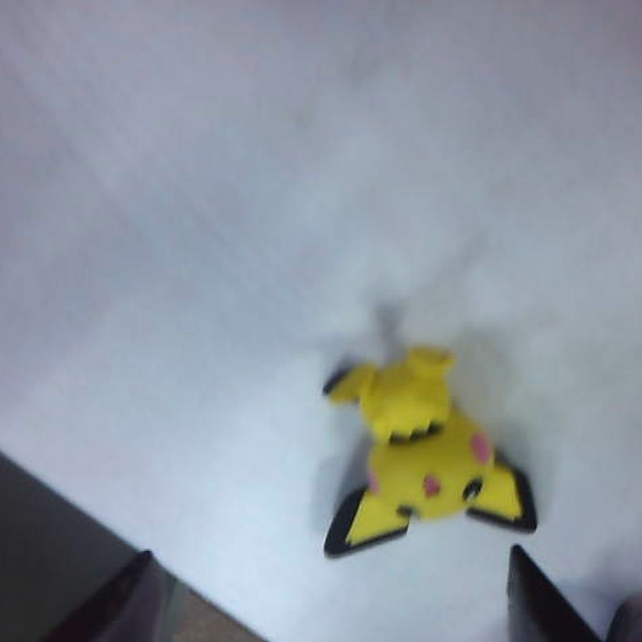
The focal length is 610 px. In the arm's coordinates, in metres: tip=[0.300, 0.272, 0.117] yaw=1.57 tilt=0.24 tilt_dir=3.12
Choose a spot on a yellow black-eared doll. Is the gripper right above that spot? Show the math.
Yellow black-eared doll: pixel (421, 448)
Where the gripper would land: (365, 382)
Offset right in the picture ≈ 0.015 m
Offset up in the picture ≈ -0.013 m
Picture right, in the arm's axes = (cos(yaw), sin(yaw)) = (cos(1.57), sin(1.57)) = (0.001, 1.000)
Picture up, in the arm's axes = (-sin(yaw), cos(yaw)) = (-1.000, 0.001)
Move = offset right · picture right + offset up · picture up = 0.015 · (0.001, 1.000) + (-0.013) · (-1.000, 0.001) = (0.013, 0.015) m
New position = tip + move = (0.300, 0.272) + (0.013, 0.015) = (0.313, 0.287) m
Length of the move = √(0.013² + 0.015²) = 0.01985 m
Lined up (within 0.02 m)? 0.01985 < 0.02, so yes
